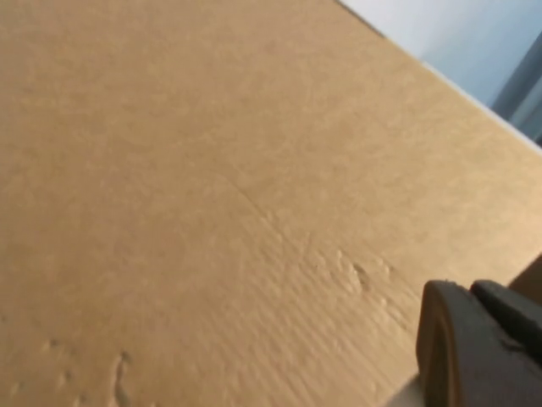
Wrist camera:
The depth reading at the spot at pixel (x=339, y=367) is one hundred sixty-four millimetres.
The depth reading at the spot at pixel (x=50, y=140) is one hundred ninety-seven millimetres.
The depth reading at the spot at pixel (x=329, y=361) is one hundred sixty-five millimetres.
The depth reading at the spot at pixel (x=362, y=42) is two hundred ninety-two millimetres.
